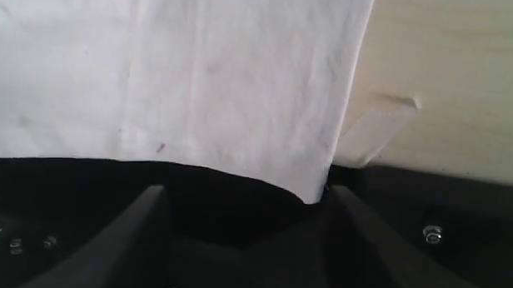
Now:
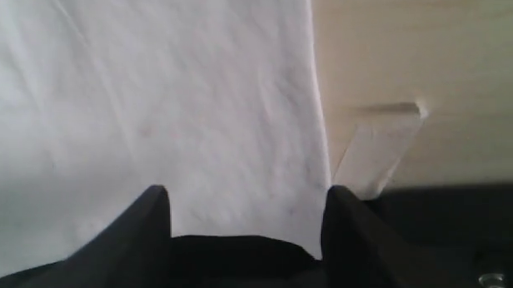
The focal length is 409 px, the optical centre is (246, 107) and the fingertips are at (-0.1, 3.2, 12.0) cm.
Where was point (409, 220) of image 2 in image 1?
[384, 183]
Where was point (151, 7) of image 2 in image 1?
out of view
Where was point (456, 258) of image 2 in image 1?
[410, 214]
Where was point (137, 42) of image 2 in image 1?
out of view
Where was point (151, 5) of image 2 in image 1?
out of view
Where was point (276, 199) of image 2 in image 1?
[288, 151]
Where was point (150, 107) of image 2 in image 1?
[224, 50]
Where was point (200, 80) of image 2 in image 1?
[271, 40]
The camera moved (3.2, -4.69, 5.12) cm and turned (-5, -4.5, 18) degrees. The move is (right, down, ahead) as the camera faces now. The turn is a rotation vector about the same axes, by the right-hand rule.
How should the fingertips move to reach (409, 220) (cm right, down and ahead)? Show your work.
Match in image 1: (384, 183)
Lens distortion: small
Corrected for the turn = (384, 183) rotated by (5, 4.5, -18) degrees = (431, 97)
Shift in y = 97 − 220 = -123 px
Pixels from centre = 97 − 107 = -10 px
Depth = (focal length × move down − pixels from centre × move ahead) ÷ shift = (409 × (-4.69) − (-10) × 5.12) ÷ (-123) = (-1918.21 − (-51.2)) ÷ (-123) = -1867.01 ÷ (-123) = 15.2 cm
Right of the camera = (x − centre x) × depth ÷ focal length = (409 − 246) × 15.2 ÷ 409 = 6.1 cm
Down from the camera = (y − centre y) × depth ÷ focal length = (220 − 107) × 15.2 ÷ 409 = 4.2 cm
From the fingertips = (right, down, depth) − fingertips = (6.1, 4.2, 15.2) − (-0.1, 3.2, 12.0) = (6.2, 1.0, 3.2) cm
Between the fingers? no
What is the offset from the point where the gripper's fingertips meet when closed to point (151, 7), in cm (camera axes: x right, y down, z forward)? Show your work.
Match in image 1: out of view, so can't triangulate
Depth ≈ 14.2 cm
Right of the camera = (x − centre x) × depth ÷ focal length = (151 − 246) × 14.2 ÷ 409 = -3.3 cm
Down from the camera = (y − centre y) × depth ÷ focal length = (7 − 107) × 14.2 ÷ 409 = -3.5 cm
From the fingertips = (right, down, depth) − fingertips = (-3.3, -3.5, 14.2) − (-0.1, 3.2, 12.0) = (-3.2, -6.7, 2.2) cm
Between the fingers? no
